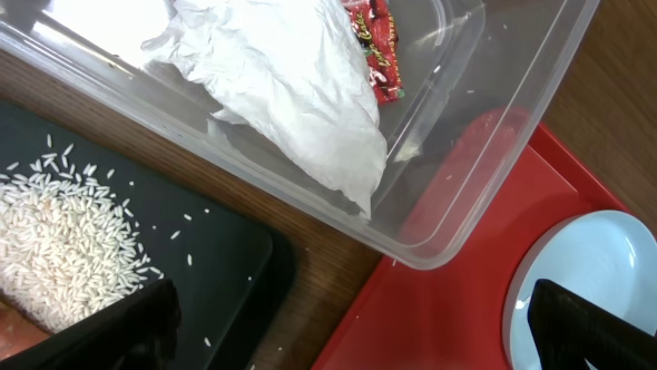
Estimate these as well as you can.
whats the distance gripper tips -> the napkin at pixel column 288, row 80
0.128 m
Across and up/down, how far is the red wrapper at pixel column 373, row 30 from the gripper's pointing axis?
0.011 m right / 0.051 m up
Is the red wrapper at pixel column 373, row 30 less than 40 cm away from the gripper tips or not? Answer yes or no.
yes
